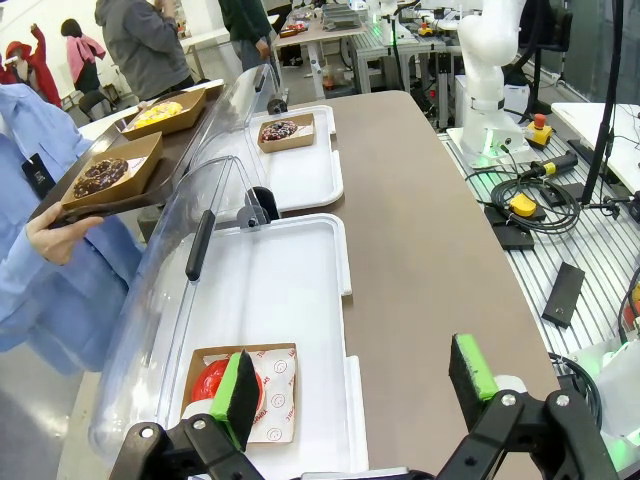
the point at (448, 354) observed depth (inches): 16.8
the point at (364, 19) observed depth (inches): 86.3
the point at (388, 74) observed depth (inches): 109.1
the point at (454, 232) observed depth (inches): 22.7
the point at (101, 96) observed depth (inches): 120.3
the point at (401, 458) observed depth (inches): 13.6
